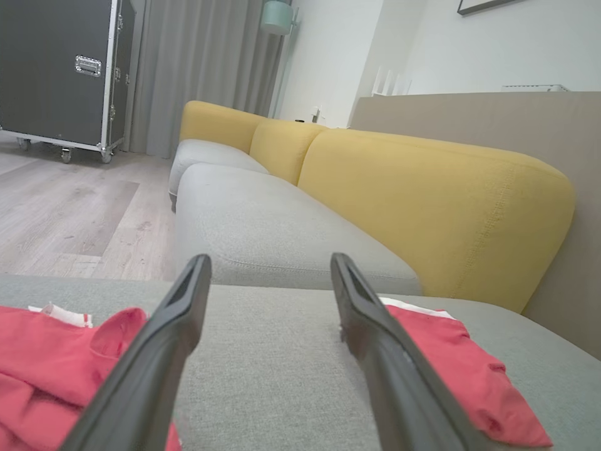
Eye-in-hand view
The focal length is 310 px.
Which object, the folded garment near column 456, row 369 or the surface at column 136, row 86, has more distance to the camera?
The surface at column 136, row 86.
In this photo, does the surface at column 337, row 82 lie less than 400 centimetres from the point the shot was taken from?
Yep.
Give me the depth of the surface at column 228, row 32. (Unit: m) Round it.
3.18 metres.
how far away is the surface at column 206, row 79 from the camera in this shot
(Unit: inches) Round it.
128 inches.
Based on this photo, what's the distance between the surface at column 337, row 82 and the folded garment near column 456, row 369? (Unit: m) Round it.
2.17 metres.
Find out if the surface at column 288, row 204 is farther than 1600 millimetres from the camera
Nope.
